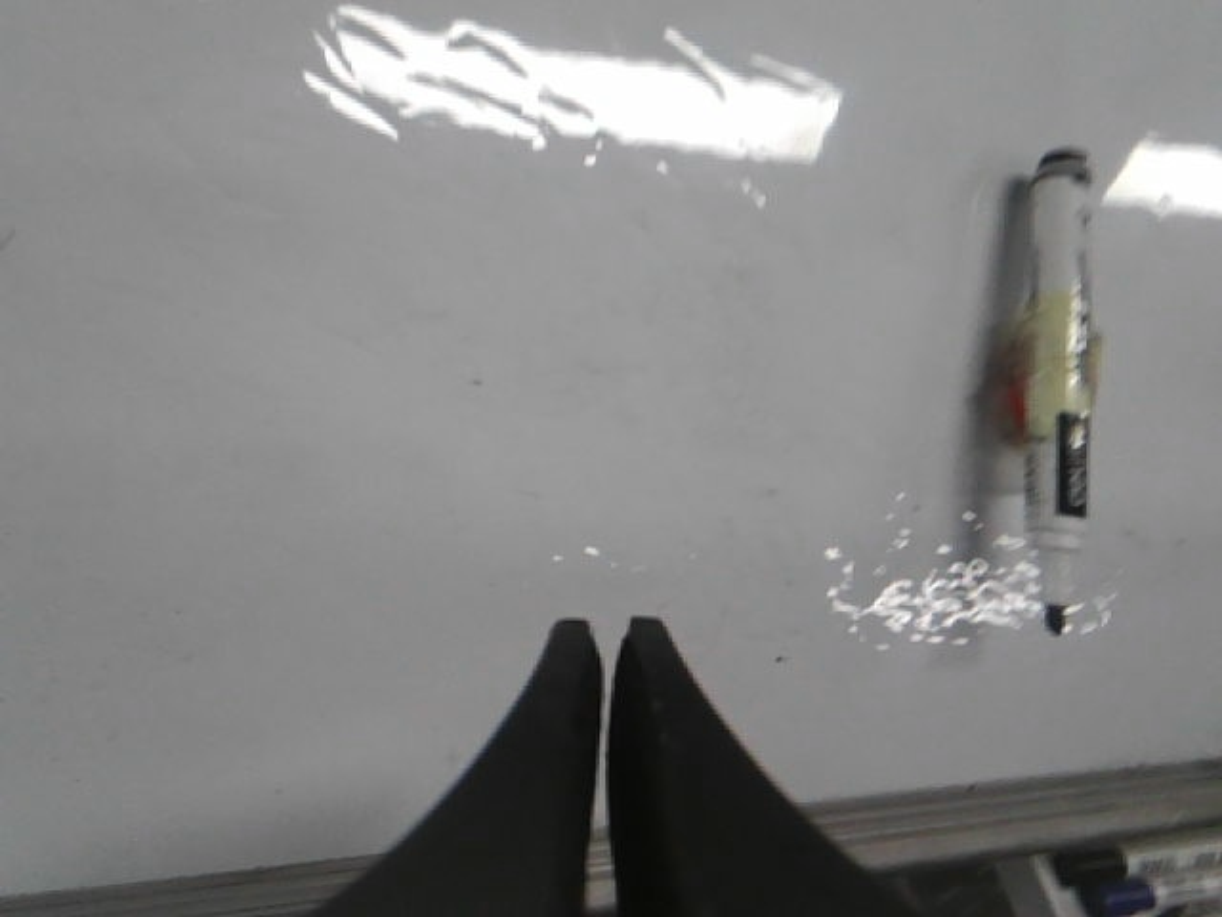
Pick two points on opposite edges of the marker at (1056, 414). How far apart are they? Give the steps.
Real size ≈ 13.9 cm
Endpoints: (1056, 149), (1056, 633)
Size in the image = 633 - 149 = 484 px
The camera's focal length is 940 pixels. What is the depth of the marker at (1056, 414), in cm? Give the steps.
Depth = focal length · real size / size in the image = 940 · 13.9 / 484 = 27.0 cm
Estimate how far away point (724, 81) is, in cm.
24.9
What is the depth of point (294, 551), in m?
0.21
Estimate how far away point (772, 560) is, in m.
0.25
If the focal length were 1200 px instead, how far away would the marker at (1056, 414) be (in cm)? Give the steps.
Depth = focal length · real size / size in the image = 1200 · 13.9 / 484 = 34.5 cm
